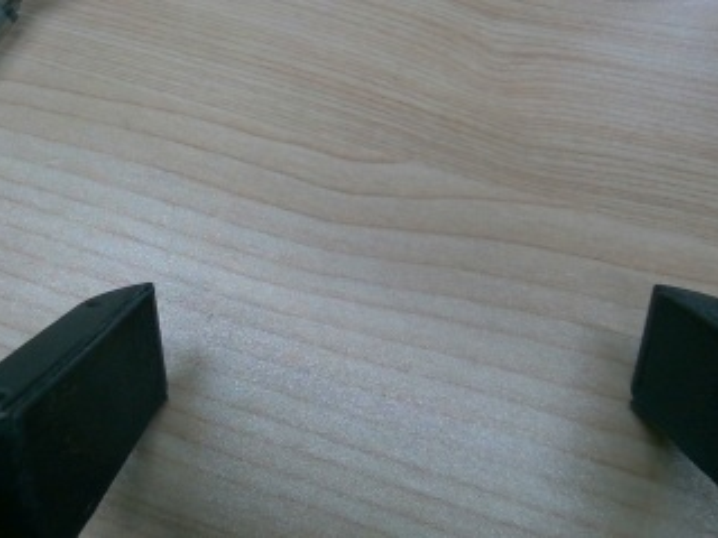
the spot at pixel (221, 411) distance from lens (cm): 9.6
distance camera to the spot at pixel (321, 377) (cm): 9.9
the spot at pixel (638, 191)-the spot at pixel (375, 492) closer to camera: spot at pixel (375, 492)
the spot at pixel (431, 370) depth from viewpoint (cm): 10.0
